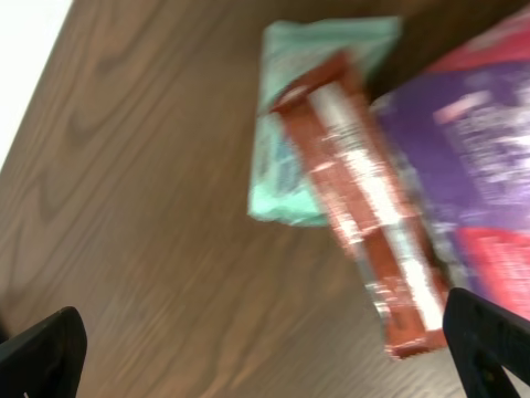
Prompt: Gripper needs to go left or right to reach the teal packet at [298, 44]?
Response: right

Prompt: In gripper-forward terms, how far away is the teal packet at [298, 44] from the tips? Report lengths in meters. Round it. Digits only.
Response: 0.16

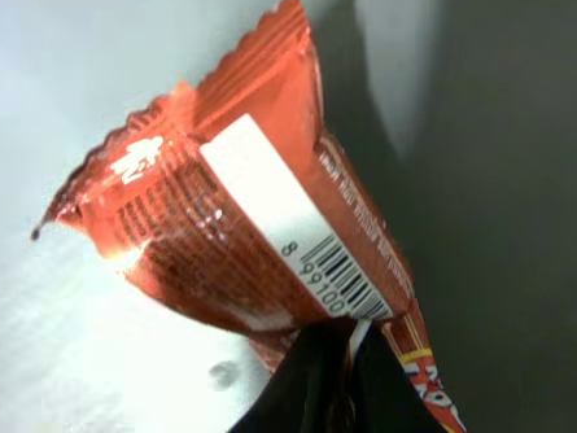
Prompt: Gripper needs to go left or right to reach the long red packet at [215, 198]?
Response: left

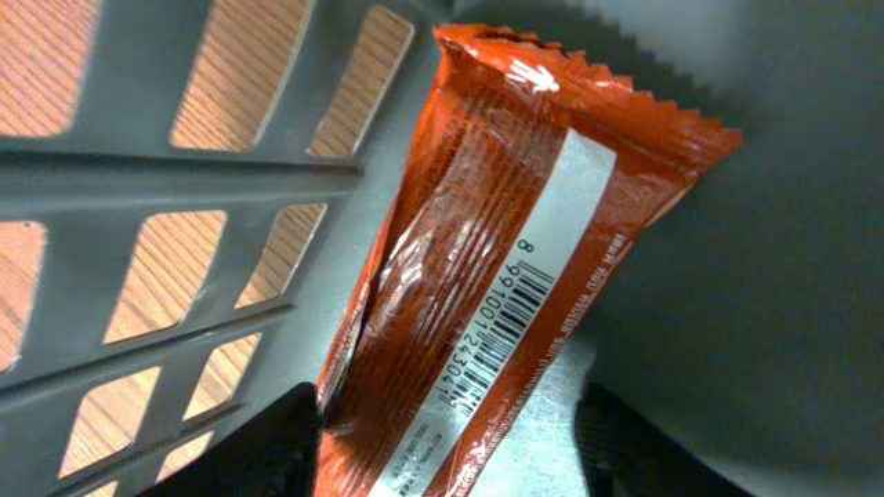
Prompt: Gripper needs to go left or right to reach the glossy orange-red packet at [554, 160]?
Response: right

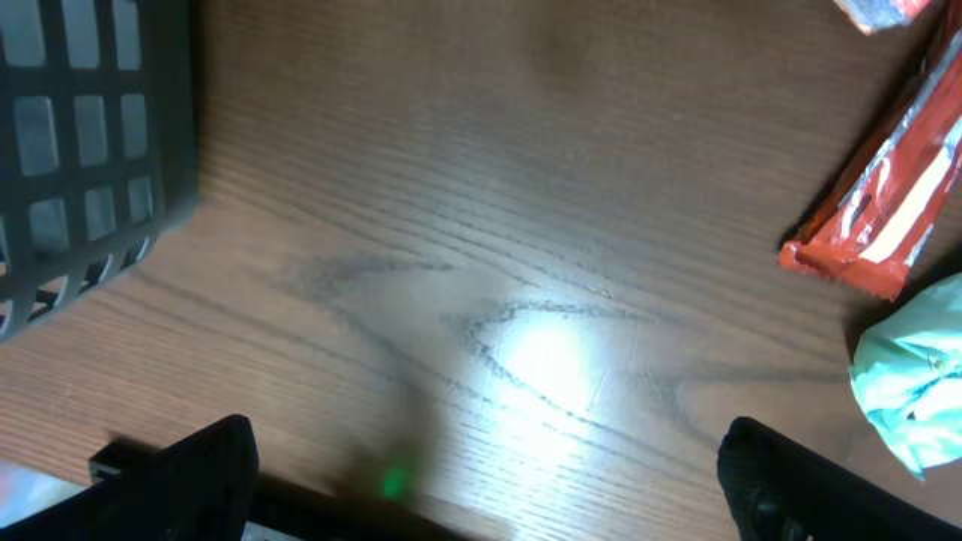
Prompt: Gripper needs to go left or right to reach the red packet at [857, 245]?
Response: right

